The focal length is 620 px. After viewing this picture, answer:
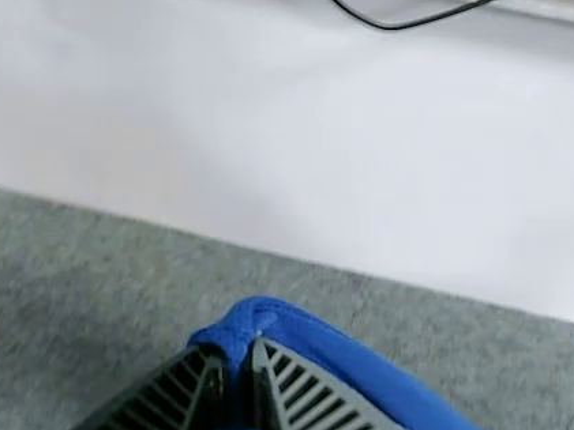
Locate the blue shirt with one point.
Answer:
(412,407)

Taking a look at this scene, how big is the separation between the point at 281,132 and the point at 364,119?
0.183 feet

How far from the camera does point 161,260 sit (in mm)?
458

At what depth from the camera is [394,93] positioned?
0.39 metres

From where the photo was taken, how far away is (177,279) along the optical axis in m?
0.45

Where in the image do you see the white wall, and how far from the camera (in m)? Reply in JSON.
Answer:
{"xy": [374, 123], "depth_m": 0.401}

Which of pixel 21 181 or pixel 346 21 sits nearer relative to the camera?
pixel 346 21

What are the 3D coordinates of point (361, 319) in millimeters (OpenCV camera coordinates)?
(55, 76, 452)

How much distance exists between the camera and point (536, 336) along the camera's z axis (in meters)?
0.46

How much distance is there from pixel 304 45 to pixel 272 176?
10.1cm

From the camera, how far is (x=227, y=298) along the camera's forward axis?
445 millimetres

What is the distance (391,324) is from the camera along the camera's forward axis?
452mm

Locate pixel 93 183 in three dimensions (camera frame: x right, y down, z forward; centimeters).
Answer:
(-15.1, -2.5, 47.8)

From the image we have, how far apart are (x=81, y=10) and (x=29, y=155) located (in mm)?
140

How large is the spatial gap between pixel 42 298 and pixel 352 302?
0.728 ft

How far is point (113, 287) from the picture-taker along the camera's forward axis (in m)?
0.44

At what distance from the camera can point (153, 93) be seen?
0.42 m
